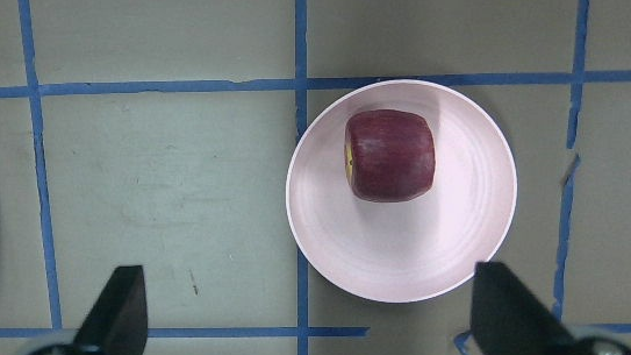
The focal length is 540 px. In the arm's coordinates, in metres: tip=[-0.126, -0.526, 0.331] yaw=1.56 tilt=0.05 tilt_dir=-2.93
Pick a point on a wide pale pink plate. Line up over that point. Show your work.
Wide pale pink plate: pixel (410, 253)
Where the gripper would land: (294, 129)
Error right in the picture ≈ 0.106 m
Error up in the picture ≈ -0.117 m
Picture right, in the arm's axes = (cos(yaw), sin(yaw)) = (cos(1.56), sin(1.56)) = (0.011, 1.000)
Picture up, in the arm's axes = (-sin(yaw), cos(yaw)) = (-1.000, 0.011)
Move = error right × picture right + error up × picture up = 0.106 × (0.011, 1.000) + (-0.117) × (-1.000, 0.011) = (0.118, 0.105) m
Goal = tip + move = (-0.126, -0.526) + (0.118, 0.105) = (-0.008, -0.421) m
Distance to move = √(0.118² + 0.105²) = 0.158 m
Already lined up (within 0.02 m)? 0.158 ≥ 0.02, so no
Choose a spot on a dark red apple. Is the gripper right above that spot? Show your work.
Dark red apple: pixel (391, 155)
Where the gripper would land: (294, 129)
Error right in the picture ≈ 0.071 m
Error up in the picture ≈ -0.010 m
Picture right, in the arm's axes = (cos(yaw), sin(yaw)) = (cos(1.56), sin(1.56)) = (0.011, 1.000)
Picture up, in the arm's axes = (-sin(yaw), cos(yaw)) = (-1.000, 0.011)
Move = error right × picture right + error up × picture up = 0.071 × (0.011, 1.000) + (-0.010) × (-1.000, 0.011) = (0.011, 0.071) m
Goal = tip + move = (-0.126, -0.526) + (0.011, 0.071) = (-0.115, -0.455) m
Distance to move = √(0.011² + 0.071²) = 0.072 m
Lined up (within 0.02 m)? 0.072 ≥ 0.02, so no
